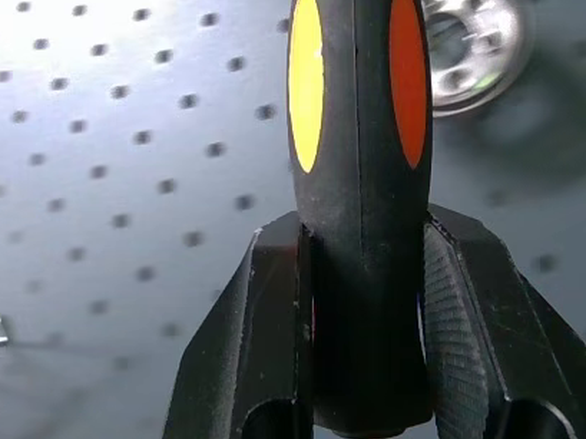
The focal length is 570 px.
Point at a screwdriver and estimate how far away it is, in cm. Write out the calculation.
Pixel: (360, 88)
Edges: (301, 220), (426, 216)
Size in the image = √((426 - 301)² + (220 - 216)²) = 125 px
Actual size ≈ 2.0 cm
Distance from the camera = focal length · actual size / size in the image = 570 · 2.0 / 125 = 9.1 cm
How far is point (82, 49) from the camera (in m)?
0.248
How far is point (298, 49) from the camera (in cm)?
9.8
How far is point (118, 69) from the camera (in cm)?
24.0
